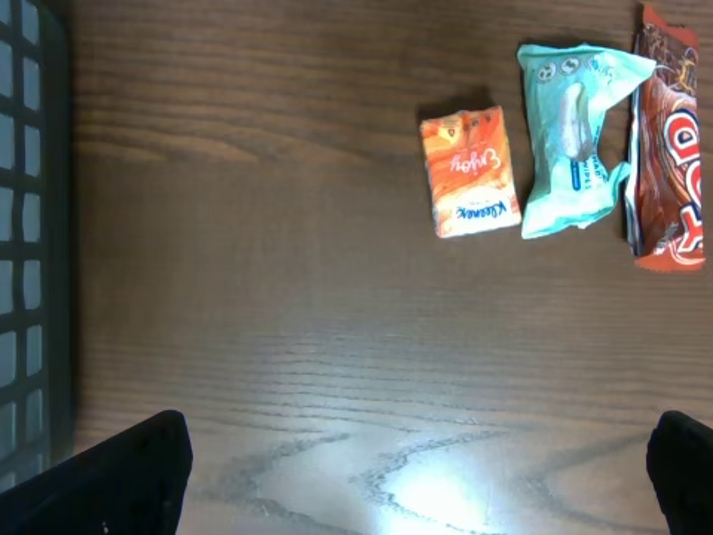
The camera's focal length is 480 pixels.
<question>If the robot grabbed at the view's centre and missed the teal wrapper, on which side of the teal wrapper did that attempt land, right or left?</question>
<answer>Left.</answer>
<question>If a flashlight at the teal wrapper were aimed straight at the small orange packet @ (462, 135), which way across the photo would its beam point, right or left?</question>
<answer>Left.</answer>
